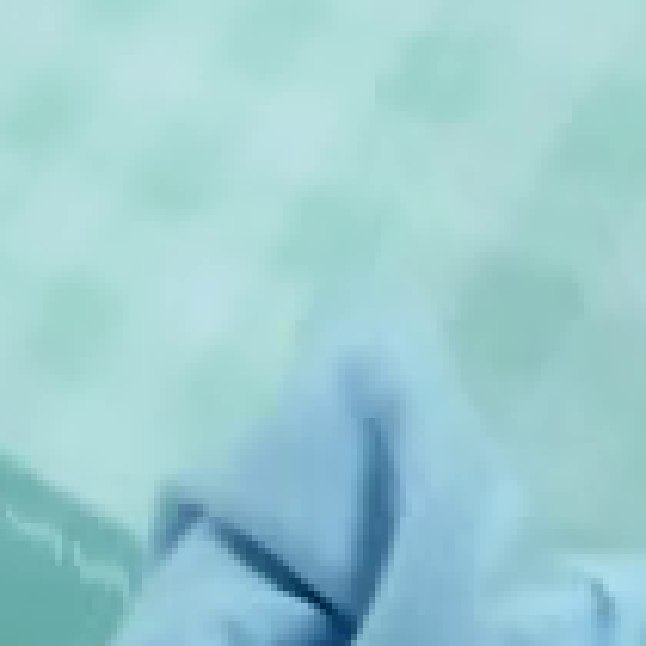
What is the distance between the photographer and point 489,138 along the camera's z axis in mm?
532

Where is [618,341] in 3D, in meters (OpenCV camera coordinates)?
(0.098, 0.007, 0.485)

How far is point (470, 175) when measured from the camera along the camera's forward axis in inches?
20.87

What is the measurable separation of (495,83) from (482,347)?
0.345 ft

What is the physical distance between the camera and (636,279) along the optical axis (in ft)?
1.618

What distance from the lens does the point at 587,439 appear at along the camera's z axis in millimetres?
470

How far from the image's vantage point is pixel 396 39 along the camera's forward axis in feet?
1.830

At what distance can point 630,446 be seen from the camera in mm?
465

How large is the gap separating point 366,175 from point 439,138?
0.098ft

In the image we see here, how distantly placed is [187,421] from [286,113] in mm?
134

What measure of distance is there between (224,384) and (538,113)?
0.488 ft

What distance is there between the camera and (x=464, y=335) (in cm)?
50.0

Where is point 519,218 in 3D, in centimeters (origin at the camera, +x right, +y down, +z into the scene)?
(6.9, -3.6, 51.6)

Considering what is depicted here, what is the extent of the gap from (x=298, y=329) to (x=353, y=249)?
0.119 feet

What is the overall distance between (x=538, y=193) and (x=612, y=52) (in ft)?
0.195

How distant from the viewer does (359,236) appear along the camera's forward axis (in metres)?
0.530

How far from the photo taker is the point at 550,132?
1.727 feet

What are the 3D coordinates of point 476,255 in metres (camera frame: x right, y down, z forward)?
(0.054, -0.023, 0.515)
